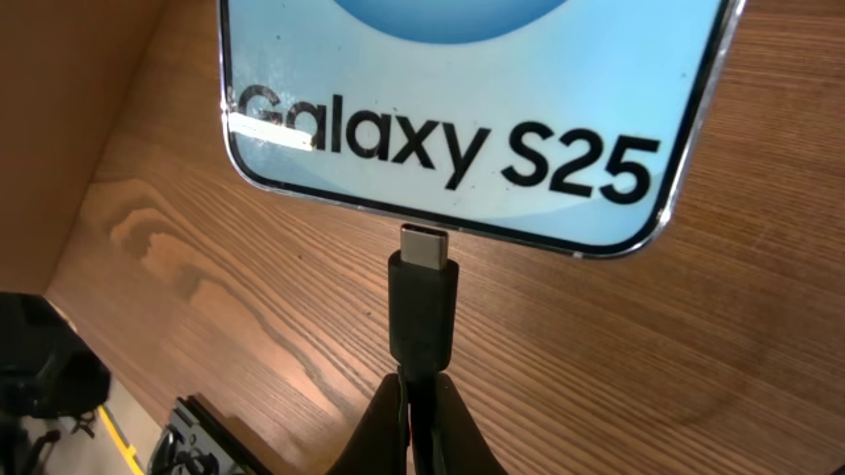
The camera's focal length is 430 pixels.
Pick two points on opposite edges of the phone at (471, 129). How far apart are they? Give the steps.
Physical size ~ 7.2 cm
Opposite edges: (223, 129), (697, 129)
Size in pixels = 697 - 223 = 474 px
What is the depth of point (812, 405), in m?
0.25
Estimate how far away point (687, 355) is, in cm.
27.8
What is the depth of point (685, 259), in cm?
28.8
